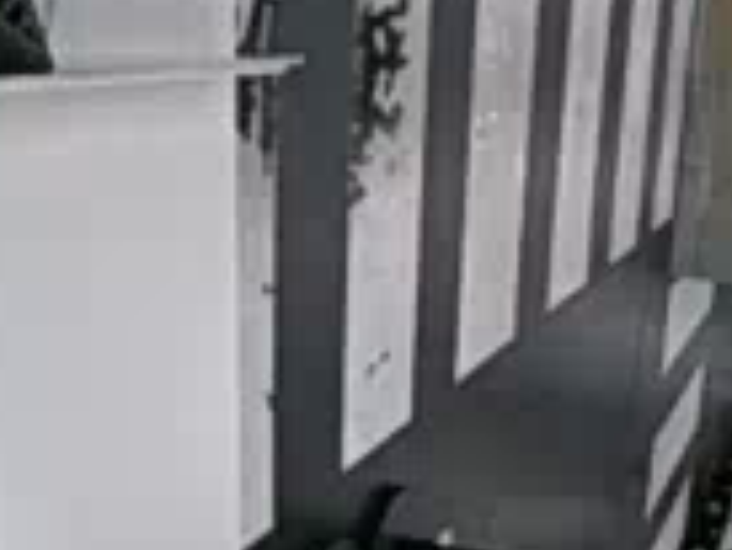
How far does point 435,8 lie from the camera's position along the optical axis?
2.81 metres

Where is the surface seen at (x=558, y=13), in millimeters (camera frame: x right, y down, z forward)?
(623, -835, 3745)

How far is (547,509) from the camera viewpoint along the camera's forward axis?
4.55 metres

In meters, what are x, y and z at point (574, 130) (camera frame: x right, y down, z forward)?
(0.748, -0.510, 4.128)

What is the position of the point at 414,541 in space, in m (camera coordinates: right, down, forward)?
(0.127, 0.686, 2.928)

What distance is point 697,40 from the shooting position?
6.19 metres

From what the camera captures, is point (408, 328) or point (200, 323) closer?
point (200, 323)

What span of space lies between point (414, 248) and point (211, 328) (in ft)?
7.54

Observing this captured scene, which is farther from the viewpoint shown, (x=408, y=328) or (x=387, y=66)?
(x=408, y=328)

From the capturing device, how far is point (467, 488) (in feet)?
11.68

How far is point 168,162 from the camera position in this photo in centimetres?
55.3

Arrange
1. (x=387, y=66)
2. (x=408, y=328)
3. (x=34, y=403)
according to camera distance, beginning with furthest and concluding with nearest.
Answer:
1. (x=408, y=328)
2. (x=387, y=66)
3. (x=34, y=403)

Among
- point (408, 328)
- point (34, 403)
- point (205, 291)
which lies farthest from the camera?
point (408, 328)

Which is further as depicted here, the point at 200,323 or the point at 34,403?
the point at 200,323

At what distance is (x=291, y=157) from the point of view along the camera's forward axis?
2.25m

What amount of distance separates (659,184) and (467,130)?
2944mm

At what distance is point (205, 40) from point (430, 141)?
2320 mm

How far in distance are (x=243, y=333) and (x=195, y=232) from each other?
5.214 feet

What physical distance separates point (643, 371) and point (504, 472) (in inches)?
97.90

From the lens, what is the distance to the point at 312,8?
7.416ft

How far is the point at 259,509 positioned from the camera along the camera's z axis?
2309 millimetres

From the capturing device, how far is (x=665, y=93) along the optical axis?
18.259ft

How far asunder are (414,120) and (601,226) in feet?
6.87
